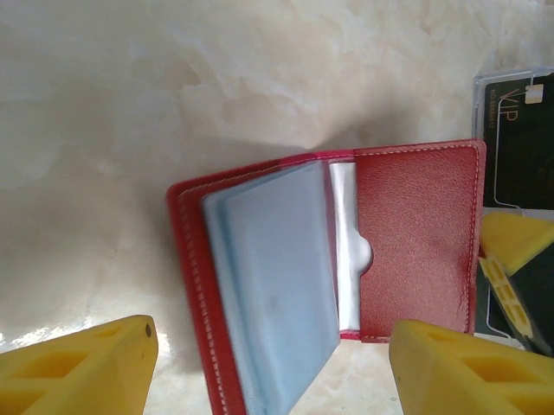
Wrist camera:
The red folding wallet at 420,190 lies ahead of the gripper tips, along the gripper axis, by 75 mm.
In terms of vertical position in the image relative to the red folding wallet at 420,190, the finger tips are further down.
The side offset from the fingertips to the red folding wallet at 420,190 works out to 67 mm to the right.
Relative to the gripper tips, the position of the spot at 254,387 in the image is lower.
